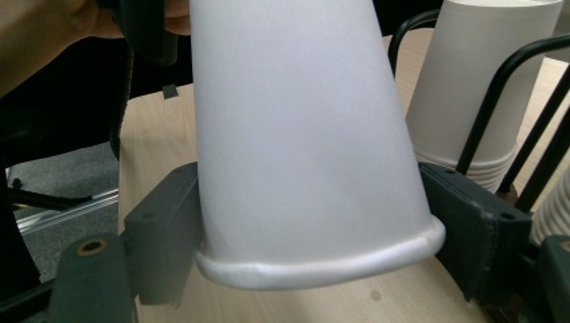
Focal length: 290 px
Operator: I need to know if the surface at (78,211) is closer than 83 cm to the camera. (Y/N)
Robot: N.
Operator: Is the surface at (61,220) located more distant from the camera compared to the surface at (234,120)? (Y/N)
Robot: Y.
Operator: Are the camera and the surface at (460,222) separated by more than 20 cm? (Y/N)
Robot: N.
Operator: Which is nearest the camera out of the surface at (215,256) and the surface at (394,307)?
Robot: The surface at (215,256), it seems.
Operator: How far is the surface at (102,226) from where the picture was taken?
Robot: 109.3 cm from the camera.
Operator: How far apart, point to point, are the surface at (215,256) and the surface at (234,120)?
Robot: About 2.9 cm apart.
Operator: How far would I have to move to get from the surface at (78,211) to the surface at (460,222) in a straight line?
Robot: Roughly 139.6 cm.
